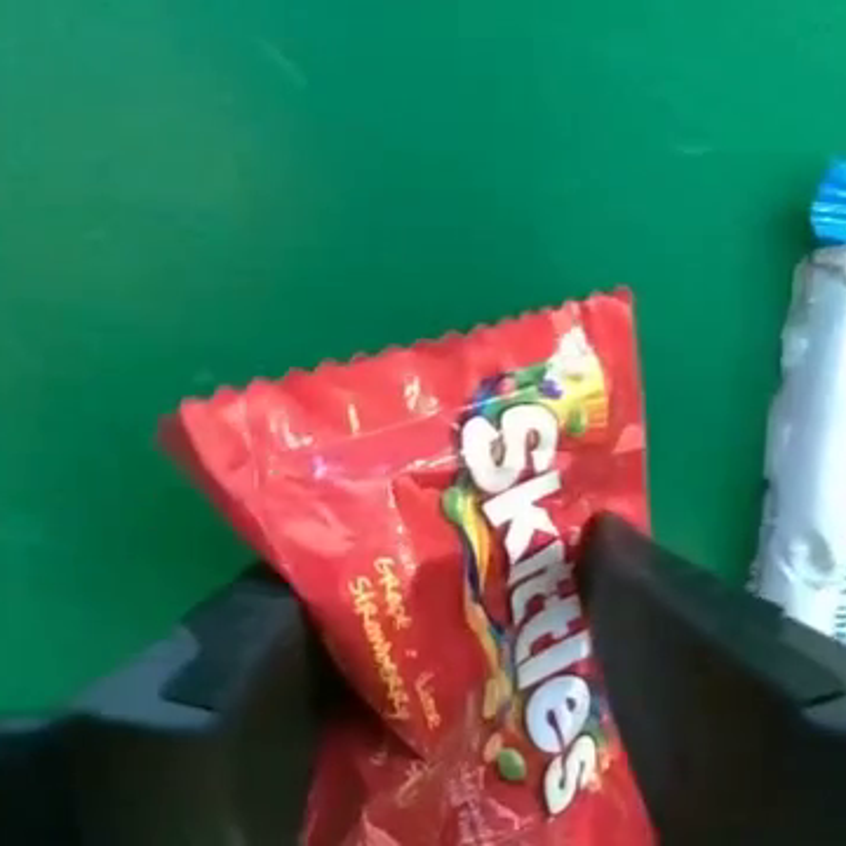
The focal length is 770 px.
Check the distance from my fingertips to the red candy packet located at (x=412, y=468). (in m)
0.028 m in a straight line.
